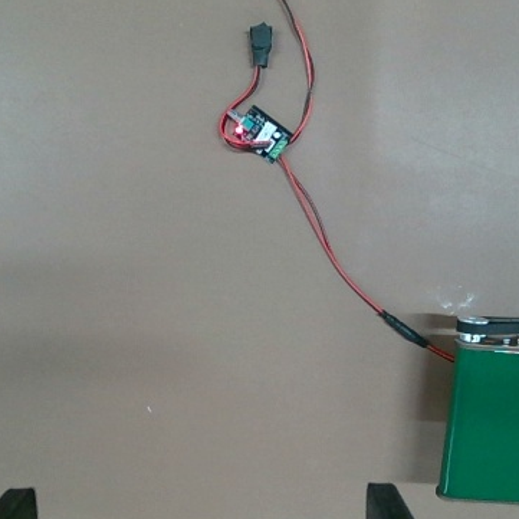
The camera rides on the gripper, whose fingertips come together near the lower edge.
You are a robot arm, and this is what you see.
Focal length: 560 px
Prompt: How far ahead of the fingertips is the small circuit board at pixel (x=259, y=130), measured along the gripper's pointing direction, in centimetres?
Response: 39.2 cm

Prompt: Does aligning the hand with the small circuit board involve moving right?
Response: yep

Prompt: In the hand cam, gripper up or down to aim squarely at the small circuit board?
Response: up

